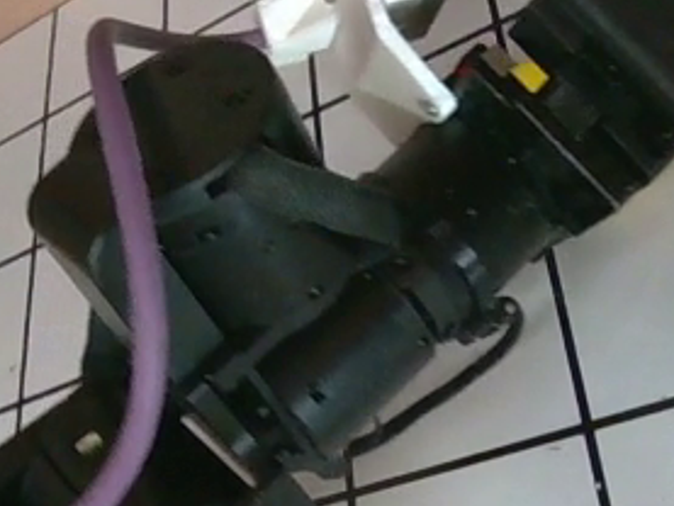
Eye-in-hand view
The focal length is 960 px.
The spot at x=431, y=259 lies at roughly 0.28 m from the camera.
Going straight from the spot at x=288, y=154 to the spot at x=100, y=205 covers 0.04 m.
In this image, the depth of the spot at x=288, y=154 is roughly 0.23 m.
distance from the spot at x=161, y=312 to the spot at x=27, y=186 is roughly 0.42 m
The camera's distance to the spot at x=27, y=186 comes out to 0.60 m.
Measured from the camera, the spot at x=161, y=312 is 0.21 m away.
The camera is separated from the spot at x=100, y=205 by 0.22 m.
Looking through the camera, the spot at x=276, y=15 is about 0.33 m away.
